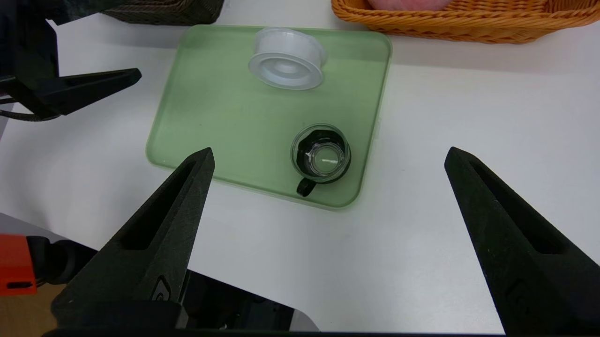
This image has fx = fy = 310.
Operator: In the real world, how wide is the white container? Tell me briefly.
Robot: Close to 8.8 cm.
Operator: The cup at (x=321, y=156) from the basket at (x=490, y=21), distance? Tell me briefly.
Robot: approx 25.2 cm
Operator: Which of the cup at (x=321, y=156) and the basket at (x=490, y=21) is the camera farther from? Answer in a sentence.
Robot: The cup, it's more distant.
